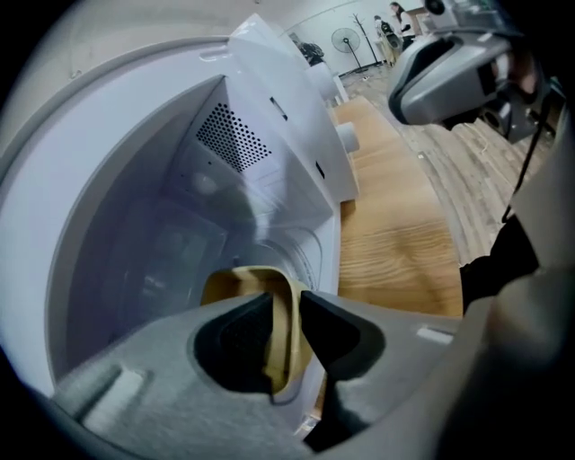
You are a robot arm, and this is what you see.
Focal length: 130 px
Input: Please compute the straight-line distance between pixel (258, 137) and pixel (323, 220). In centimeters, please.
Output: Approx. 12.5 centimeters.
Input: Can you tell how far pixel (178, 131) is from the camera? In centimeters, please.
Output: Approx. 8.6 centimeters.
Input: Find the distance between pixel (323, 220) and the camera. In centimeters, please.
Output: Approx. 17.6 centimeters.
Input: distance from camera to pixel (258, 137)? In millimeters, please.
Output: Approx. 93 millimeters.
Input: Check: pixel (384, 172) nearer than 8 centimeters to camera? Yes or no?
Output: No.
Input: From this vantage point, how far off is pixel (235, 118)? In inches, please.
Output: Approx. 3.1 inches.
